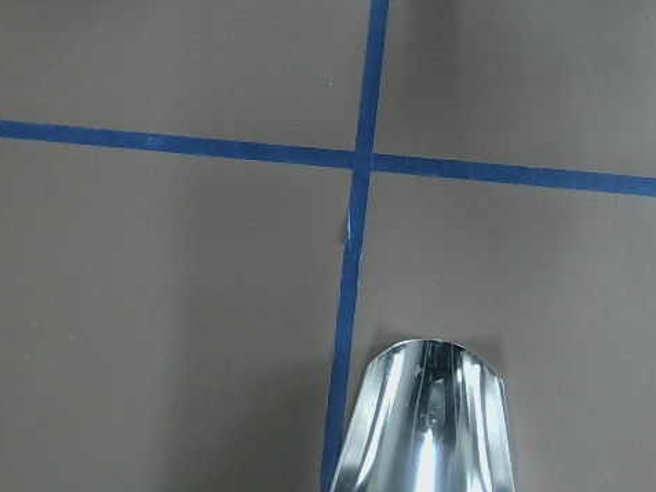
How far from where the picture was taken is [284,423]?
360 mm

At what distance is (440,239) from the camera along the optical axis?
1.140 ft

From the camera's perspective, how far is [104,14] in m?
0.375

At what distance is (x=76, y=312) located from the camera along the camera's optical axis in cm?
37.7

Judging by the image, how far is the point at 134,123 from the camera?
372mm

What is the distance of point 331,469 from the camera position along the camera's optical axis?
35.6 cm

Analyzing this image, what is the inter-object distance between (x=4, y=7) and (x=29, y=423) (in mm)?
245

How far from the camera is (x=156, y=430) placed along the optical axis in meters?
0.370

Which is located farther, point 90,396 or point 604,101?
point 90,396

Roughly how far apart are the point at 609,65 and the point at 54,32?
316 mm

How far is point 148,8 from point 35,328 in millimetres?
197

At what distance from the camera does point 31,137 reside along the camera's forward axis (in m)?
0.380

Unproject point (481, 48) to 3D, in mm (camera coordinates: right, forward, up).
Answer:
(84, 344, 108)

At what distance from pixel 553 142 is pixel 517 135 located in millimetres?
19

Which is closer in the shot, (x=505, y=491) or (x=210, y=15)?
(x=505, y=491)

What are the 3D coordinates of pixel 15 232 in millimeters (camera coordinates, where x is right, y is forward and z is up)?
(-183, 382, 8)

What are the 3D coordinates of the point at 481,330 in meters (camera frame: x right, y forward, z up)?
(0.084, 0.344, -0.046)

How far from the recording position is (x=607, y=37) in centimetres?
33.5

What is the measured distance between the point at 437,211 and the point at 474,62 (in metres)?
0.084

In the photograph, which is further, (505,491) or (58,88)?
(58,88)

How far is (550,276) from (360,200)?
0.365ft
